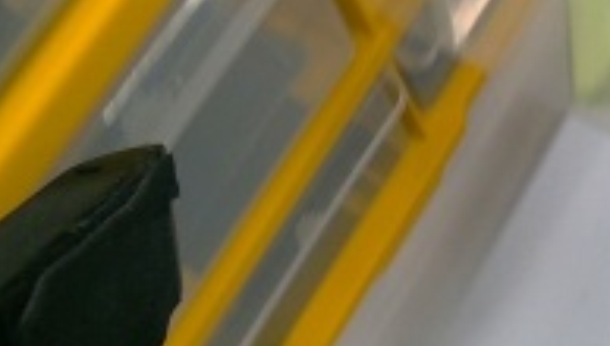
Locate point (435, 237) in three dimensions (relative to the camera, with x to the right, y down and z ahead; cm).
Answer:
(6.1, 3.0, 31.1)

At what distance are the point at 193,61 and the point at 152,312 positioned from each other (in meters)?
0.067

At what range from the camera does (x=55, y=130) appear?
130 mm

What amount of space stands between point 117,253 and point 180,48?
0.067m

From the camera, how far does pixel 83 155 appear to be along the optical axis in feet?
0.455

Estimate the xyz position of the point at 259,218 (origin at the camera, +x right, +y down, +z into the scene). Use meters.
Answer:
(-0.013, 0.014, 0.215)

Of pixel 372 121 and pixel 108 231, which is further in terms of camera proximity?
pixel 372 121

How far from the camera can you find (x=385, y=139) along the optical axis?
27.6 cm

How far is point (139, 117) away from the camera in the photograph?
14.5cm

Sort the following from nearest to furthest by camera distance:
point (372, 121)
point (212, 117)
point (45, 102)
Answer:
point (45, 102)
point (212, 117)
point (372, 121)

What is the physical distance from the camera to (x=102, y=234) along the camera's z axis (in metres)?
0.082

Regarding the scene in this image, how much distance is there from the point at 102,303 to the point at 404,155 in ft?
0.744

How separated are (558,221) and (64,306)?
0.259 m

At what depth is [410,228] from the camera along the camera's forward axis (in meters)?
0.308

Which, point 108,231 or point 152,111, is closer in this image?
point 108,231

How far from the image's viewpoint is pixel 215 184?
0.643 ft

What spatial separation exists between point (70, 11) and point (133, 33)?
0.035ft

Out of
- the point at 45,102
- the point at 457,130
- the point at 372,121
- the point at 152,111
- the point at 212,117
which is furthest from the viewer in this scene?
the point at 457,130

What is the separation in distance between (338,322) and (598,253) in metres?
0.118

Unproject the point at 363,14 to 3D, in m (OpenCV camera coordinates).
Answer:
(0.018, -0.047, 0.205)

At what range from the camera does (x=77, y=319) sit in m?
0.078

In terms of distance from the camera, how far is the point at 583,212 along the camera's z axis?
0.956 feet

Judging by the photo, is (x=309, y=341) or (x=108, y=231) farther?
(x=309, y=341)
